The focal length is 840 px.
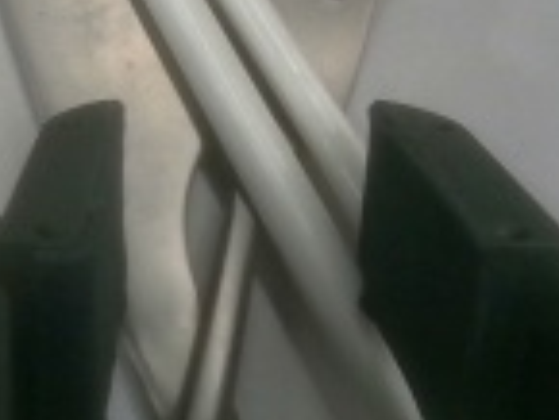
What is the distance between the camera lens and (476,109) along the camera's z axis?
12.8 cm

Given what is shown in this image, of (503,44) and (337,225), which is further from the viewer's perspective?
(503,44)

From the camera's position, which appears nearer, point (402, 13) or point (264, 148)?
point (264, 148)

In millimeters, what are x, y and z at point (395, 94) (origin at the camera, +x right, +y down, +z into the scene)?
(16, -17, 121)

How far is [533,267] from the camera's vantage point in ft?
0.239

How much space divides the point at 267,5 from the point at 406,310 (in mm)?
40

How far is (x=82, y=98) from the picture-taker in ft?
0.323

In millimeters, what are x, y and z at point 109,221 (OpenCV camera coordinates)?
(-16, 1, 80)

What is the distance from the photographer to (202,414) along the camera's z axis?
9.5 cm

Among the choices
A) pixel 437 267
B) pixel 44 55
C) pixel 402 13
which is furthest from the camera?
pixel 402 13

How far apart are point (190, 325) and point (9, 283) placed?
0.031 meters

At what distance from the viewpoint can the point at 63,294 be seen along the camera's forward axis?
69 millimetres

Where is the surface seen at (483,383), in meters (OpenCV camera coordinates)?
(0.017, 0.014, 0.075)

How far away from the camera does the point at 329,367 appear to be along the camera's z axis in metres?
0.100

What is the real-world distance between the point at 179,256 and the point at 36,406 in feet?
0.100

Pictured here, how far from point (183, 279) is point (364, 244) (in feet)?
0.068

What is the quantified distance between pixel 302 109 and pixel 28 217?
0.039m

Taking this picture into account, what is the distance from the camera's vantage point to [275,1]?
108mm

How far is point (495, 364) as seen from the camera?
0.075 m

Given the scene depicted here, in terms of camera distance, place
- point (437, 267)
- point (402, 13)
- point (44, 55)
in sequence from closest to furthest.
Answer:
point (437, 267), point (44, 55), point (402, 13)

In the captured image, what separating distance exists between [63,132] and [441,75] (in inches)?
2.47

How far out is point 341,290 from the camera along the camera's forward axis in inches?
3.86
